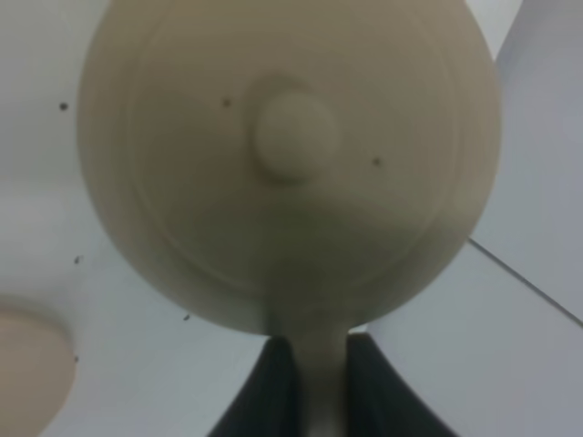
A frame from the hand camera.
**Question:** What depth does the camera see the spot at pixel x=534, y=303 at? I need it in millimetres. A rough figure will do. Leave out the unit.
**Answer:** 417

**Question:** What depth does the camera see the spot at pixel x=569, y=58 at? I need it in millimetres. A rough figure will do. Leave out the unit.
**Answer:** 374

**Question:** Farther one, the spot at pixel x=17, y=147 or the spot at pixel x=222, y=147?
**Answer:** spot at pixel x=17, y=147

**Question:** Check whether the spot at pixel x=88, y=213 lies at a greater depth than the spot at pixel x=512, y=84.
**Answer:** No.

**Question:** What distance is the spot at pixel x=60, y=202 from the camera at? I need it in millimetres. A rough figure will do. Leave out the unit.
**Answer:** 223

